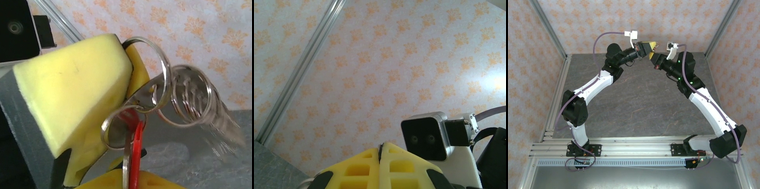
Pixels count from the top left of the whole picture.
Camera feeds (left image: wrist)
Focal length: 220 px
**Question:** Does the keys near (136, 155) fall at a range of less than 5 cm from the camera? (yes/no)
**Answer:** No

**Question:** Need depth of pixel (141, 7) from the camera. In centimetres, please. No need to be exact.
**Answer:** Its depth is about 57 cm.

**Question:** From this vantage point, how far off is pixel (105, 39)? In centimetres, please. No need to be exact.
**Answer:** It's roughly 7 cm from the lens.

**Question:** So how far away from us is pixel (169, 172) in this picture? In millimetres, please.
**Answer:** It's roughly 630 mm from the lens.

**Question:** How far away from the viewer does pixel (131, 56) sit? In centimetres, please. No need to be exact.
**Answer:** I'd say 8 cm.

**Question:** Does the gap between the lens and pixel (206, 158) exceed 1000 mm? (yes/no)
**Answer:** No

